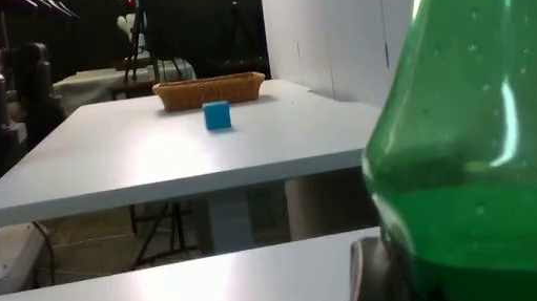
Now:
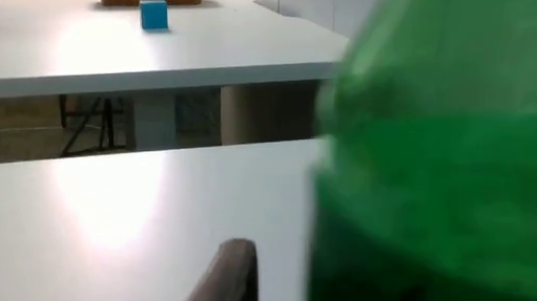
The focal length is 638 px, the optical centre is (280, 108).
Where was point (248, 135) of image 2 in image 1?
[317, 226]
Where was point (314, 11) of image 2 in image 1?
[370, 93]
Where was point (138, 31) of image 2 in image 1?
[203, 133]
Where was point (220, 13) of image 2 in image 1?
[277, 106]
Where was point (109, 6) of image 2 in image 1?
[172, 112]
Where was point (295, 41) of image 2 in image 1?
[356, 125]
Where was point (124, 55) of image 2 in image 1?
[194, 158]
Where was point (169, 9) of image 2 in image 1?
[230, 109]
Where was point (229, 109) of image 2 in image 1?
[295, 198]
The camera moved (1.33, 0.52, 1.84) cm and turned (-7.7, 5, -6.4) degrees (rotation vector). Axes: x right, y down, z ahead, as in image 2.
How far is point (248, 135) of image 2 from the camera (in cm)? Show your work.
In image 1: (317, 226)
Lens distortion: small
Corrected for the turn = (317, 226) rotated by (7.7, -5, 6.4) degrees = (253, 139)
Parallax in x = 253 - 248 = 5 px, too small to triangulate
Depth ≈ 159.9 cm
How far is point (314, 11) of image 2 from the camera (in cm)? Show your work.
In image 1: (370, 93)
Lens distortion: small
Corrected for the turn = (370, 93) rotated by (7.7, -5, 6.4) degrees = (320, 14)
Parallax in x = 320 - 314 = 6 px, too small to triangulate
Depth ≈ 123.9 cm
